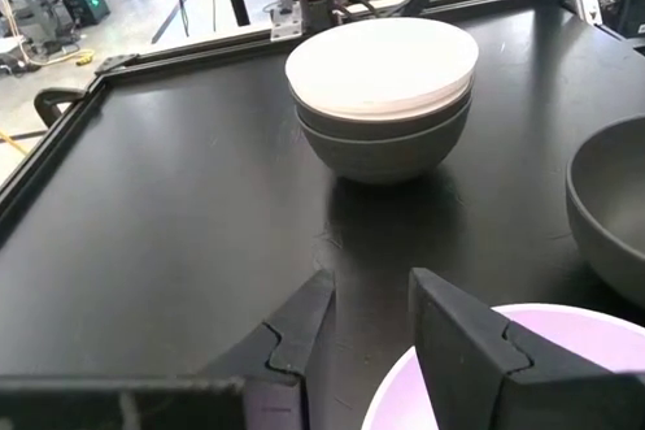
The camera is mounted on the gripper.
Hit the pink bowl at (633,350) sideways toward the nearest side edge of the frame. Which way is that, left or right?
right
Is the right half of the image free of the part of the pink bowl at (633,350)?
no
